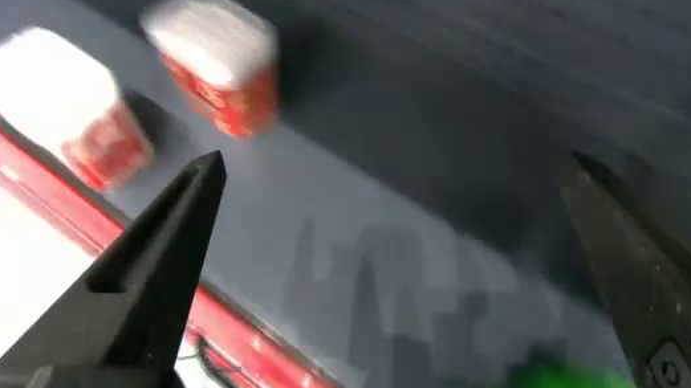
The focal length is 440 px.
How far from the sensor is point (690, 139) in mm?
334

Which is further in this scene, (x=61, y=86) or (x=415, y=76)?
(x=415, y=76)

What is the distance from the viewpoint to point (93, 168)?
1.027 feet

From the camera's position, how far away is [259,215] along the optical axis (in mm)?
327

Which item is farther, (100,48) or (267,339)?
(100,48)

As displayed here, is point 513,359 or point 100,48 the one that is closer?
point 513,359

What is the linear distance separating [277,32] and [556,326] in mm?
350

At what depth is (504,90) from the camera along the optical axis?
1.293 feet

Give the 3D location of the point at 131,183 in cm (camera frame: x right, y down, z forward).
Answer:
(-16.4, -0.9, 34.1)

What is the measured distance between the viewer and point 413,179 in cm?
34.7

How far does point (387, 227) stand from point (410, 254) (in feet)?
0.087

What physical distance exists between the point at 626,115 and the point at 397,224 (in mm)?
212

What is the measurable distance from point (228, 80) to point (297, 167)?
8.6 centimetres

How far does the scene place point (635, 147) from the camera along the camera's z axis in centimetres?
35.8

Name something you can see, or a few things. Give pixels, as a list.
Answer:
- green pack [564,387]

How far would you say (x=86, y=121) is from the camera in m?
0.280

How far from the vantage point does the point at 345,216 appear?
32.8cm

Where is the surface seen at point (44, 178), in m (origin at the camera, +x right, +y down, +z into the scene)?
(-0.242, -0.013, 0.356)
